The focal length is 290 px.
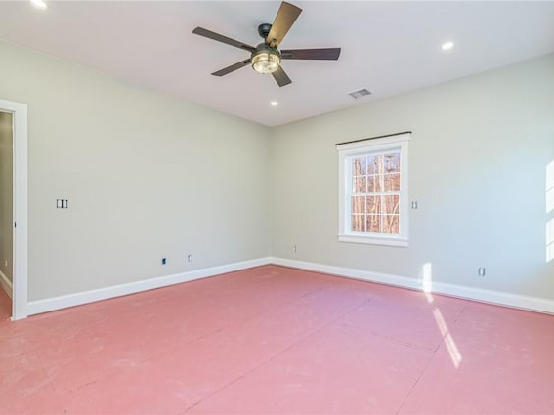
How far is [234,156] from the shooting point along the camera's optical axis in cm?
557

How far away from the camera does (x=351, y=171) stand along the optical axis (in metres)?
5.28

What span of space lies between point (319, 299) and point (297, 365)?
5.59ft

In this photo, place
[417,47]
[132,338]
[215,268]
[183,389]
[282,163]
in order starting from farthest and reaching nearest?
[282,163] > [215,268] > [417,47] > [132,338] > [183,389]

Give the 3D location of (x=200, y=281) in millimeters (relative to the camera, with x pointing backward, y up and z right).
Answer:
(-4711, -1217, -1256)

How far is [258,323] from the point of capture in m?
3.03

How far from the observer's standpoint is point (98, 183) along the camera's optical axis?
147 inches

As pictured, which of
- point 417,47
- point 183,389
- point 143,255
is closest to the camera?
point 183,389

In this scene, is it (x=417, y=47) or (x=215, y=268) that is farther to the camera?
(x=215, y=268)

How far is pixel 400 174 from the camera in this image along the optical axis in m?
4.61

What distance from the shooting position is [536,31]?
3.00 meters

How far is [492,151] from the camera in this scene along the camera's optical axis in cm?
379

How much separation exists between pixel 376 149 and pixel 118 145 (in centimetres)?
394

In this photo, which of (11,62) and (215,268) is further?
(215,268)

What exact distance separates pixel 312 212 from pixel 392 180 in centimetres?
157

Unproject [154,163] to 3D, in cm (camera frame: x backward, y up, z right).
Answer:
(-432, 67, -185)

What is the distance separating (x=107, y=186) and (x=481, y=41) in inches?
186

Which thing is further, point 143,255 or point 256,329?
point 143,255

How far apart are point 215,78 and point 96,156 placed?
1886mm

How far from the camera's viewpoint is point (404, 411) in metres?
1.75

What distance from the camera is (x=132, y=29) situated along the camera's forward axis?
284cm

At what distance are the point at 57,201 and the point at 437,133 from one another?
16.7 feet

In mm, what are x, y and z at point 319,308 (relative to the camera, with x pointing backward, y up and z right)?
(-3537, -1221, 505)
